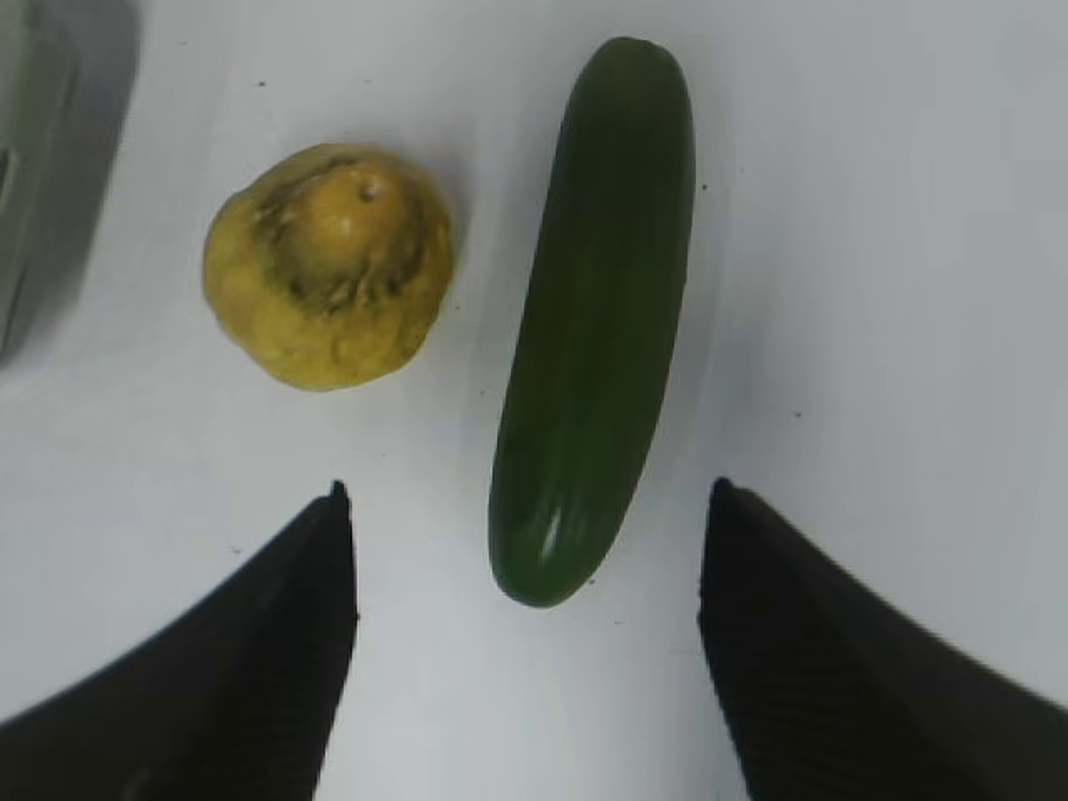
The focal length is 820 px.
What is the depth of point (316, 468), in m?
0.27
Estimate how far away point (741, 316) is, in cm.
27.9
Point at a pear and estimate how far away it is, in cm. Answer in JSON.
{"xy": [329, 264], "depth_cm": 20.4}
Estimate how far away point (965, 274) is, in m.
0.28
